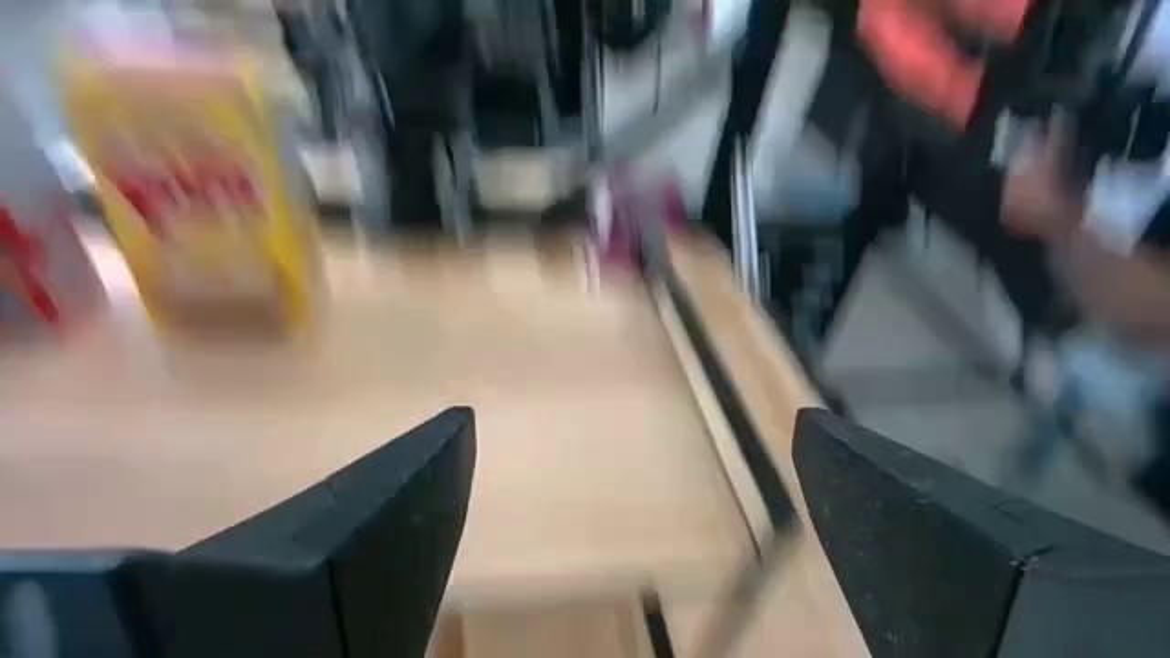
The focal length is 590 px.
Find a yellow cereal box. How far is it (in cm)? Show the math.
Location: (209, 218)
Opposite edges: (146, 44), (247, 322)
Size in pixels = √((247 − 146)² + (322 − 44)²) = 296 px
Actual size ≈ 12.3 cm
Depth = focal length × actual size ÷ size in pixels = 590 × 12.3 ÷ 296 = 24.5 cm
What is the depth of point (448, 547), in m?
0.091
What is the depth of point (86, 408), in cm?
24.3
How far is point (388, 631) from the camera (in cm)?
7.1
